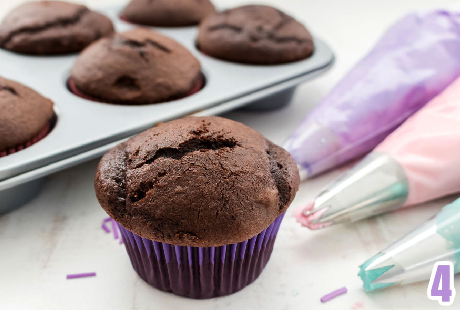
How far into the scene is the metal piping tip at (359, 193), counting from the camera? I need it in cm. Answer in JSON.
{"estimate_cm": 26.2}

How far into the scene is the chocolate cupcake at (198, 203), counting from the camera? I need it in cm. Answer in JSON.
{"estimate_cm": 21.4}

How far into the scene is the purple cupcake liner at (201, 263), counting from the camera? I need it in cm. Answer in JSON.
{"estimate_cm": 22.6}

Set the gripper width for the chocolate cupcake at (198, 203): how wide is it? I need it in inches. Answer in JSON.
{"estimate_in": 2.6}

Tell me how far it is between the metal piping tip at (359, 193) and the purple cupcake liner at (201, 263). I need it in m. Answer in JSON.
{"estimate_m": 0.075}

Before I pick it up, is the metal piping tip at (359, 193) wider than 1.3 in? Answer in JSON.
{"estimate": false}

